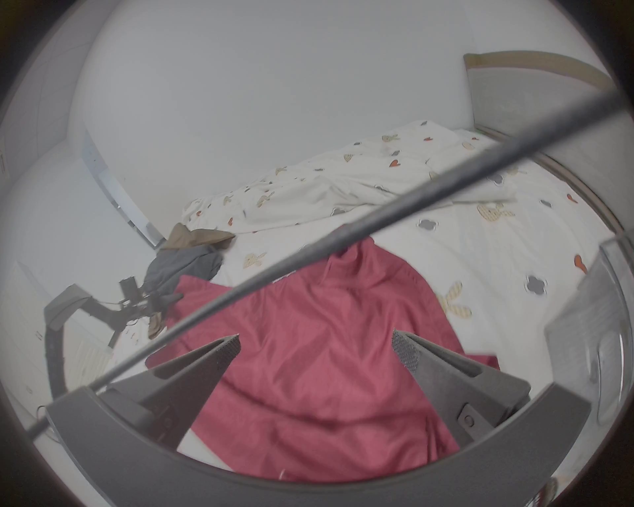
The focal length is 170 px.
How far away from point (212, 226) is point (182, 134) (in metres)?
0.723

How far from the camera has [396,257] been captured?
0.229 metres

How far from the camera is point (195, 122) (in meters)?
0.761

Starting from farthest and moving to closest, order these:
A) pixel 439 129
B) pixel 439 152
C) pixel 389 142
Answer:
pixel 389 142
pixel 439 129
pixel 439 152

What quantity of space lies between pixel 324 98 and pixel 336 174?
1.815ft

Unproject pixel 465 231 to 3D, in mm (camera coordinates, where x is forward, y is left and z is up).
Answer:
(263, -287, 42)

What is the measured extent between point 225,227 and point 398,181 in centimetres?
79.1

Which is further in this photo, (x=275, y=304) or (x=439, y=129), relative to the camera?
(x=439, y=129)

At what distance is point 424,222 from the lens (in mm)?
325

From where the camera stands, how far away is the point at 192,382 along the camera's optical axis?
0.158 ft

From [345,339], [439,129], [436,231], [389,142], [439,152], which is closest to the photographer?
[345,339]

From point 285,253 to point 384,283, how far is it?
0.914 ft

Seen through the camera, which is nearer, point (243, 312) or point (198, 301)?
point (243, 312)

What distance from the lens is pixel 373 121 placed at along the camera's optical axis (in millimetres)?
698

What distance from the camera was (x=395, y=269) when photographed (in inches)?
9.29

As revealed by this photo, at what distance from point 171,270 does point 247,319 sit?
36.5cm

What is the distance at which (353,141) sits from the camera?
0.779 metres

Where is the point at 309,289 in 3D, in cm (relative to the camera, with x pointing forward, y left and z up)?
(27.8, 1.1, -5.9)

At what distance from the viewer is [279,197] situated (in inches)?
22.24

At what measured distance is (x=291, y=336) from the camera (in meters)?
0.256

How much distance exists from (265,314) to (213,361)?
253 millimetres

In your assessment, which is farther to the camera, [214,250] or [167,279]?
[214,250]

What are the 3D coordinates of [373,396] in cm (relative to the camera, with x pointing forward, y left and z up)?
(15.5, -6.6, -16.3)
